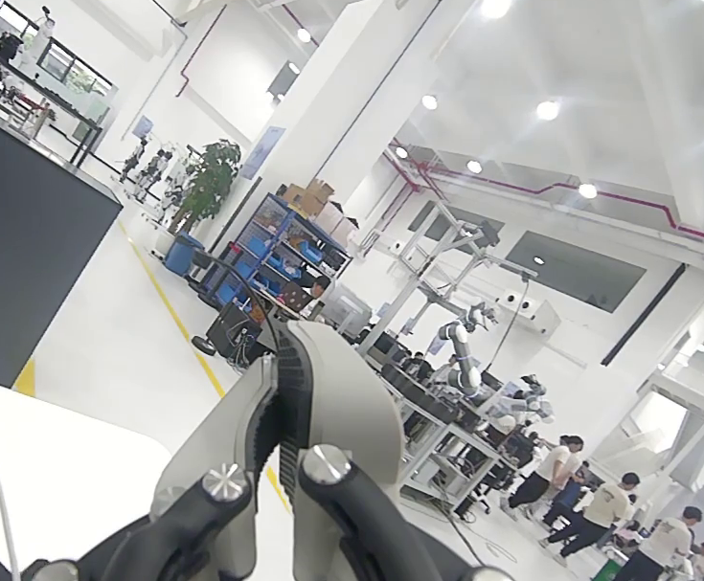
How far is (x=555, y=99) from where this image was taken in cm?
586.7

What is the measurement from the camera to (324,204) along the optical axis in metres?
5.555

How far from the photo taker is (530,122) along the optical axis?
21.019ft

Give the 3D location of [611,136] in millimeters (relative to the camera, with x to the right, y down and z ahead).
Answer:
(2846, -1664, 5811)

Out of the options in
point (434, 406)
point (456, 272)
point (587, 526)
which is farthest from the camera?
point (456, 272)

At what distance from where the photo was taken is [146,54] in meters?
7.126

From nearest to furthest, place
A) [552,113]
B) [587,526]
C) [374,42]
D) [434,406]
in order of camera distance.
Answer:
[434,406], [374,42], [587,526], [552,113]

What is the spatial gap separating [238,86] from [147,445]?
24.928 feet

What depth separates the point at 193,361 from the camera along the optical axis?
4.039 metres

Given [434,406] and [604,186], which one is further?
[604,186]

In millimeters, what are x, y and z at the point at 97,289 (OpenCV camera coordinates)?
(-2278, -44, 3941)

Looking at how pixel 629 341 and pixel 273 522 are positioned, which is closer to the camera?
pixel 273 522

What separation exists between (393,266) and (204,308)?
2.824m

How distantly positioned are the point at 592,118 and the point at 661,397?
337.3 centimetres

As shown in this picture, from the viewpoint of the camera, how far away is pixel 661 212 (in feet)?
20.560

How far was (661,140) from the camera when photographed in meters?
5.036

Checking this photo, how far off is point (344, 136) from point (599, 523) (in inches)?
200.67

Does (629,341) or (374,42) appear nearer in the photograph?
(374,42)

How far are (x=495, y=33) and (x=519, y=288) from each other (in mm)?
3297

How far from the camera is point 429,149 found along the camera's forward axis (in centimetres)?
775.5

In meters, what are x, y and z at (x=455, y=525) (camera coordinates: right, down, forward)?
(1.139, 2.431, 4.742)

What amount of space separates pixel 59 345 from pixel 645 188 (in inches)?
252.52

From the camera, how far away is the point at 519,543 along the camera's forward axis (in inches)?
220.89
